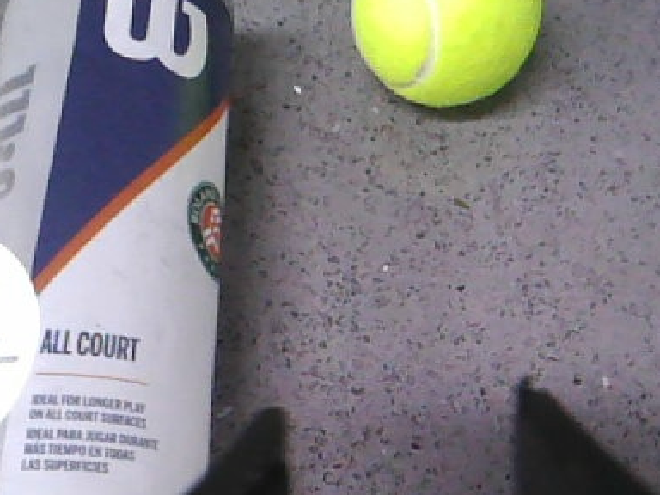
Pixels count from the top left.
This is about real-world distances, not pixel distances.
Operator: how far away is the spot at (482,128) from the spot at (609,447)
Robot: 12.6 centimeters
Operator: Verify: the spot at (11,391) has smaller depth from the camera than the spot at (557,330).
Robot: Yes
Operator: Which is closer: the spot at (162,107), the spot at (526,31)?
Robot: The spot at (162,107)
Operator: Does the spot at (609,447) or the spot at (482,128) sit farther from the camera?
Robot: The spot at (482,128)
